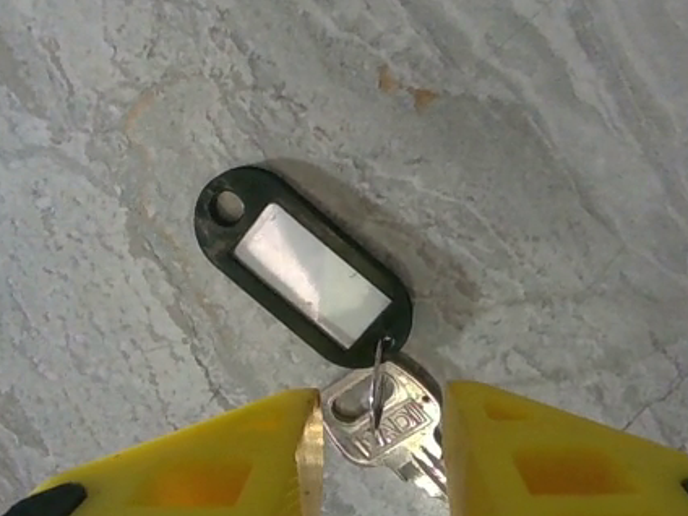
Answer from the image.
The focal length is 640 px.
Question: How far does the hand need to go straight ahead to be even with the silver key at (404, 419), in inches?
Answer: 1.0 in

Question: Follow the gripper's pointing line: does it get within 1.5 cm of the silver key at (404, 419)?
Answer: No

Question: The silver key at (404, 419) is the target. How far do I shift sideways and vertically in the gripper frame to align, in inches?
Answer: Right by 0.2 in and down by 1.1 in

